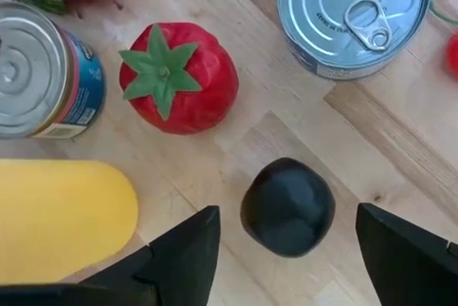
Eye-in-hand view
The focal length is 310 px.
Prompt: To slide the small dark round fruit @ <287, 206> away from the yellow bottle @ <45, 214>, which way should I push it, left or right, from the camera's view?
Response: Right.

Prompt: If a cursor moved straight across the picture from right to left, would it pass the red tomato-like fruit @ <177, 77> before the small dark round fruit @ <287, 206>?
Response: No.

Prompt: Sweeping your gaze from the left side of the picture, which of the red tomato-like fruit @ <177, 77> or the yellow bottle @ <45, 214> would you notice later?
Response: The red tomato-like fruit.

